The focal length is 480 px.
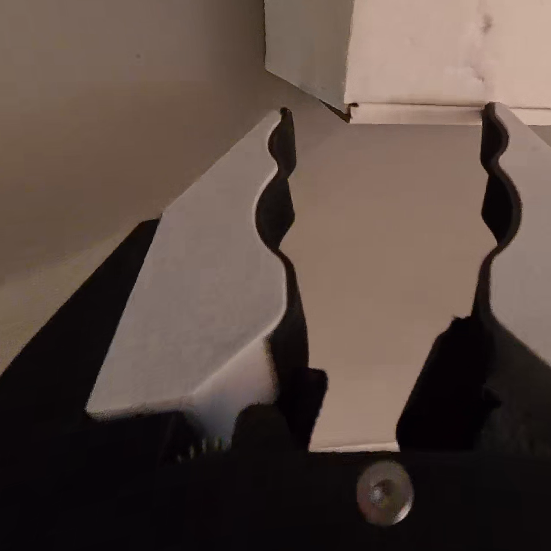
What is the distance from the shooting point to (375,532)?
0.053 metres

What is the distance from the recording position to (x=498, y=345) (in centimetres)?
7.0

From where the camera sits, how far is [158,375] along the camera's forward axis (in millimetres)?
75

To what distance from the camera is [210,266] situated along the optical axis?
0.087 m

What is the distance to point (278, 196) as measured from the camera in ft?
0.338

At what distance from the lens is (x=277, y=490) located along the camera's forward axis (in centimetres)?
5.7

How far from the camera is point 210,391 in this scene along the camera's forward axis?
0.072m

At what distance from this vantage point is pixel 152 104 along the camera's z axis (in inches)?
6.38
